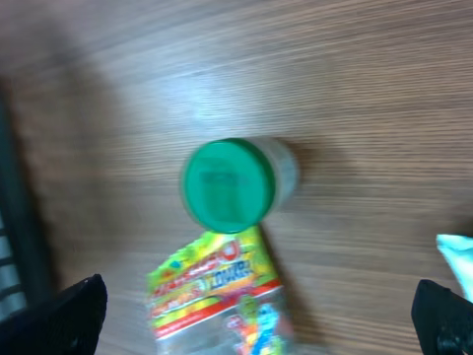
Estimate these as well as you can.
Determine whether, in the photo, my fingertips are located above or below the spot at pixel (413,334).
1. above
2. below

1

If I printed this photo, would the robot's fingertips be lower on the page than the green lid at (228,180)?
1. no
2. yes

2

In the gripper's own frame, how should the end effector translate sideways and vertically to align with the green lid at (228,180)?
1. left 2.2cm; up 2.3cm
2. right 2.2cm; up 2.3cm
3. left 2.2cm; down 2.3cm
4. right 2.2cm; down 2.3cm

3

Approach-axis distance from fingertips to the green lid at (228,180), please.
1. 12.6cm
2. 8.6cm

1

